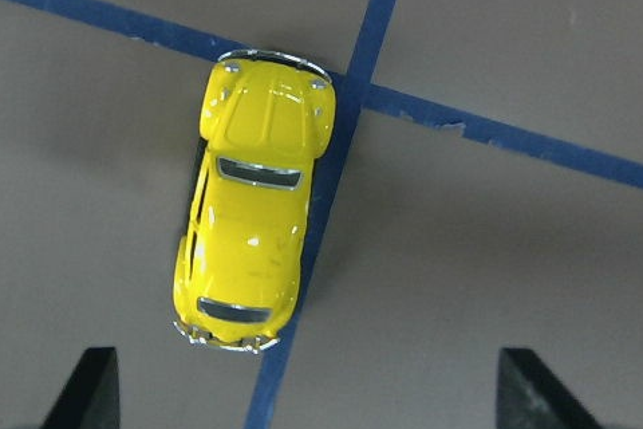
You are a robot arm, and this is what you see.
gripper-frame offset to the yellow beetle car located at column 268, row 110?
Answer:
left: 0.8 centimetres / up: 6.3 centimetres / forward: 3.8 centimetres
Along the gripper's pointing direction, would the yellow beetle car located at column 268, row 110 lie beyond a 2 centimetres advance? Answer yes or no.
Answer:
yes
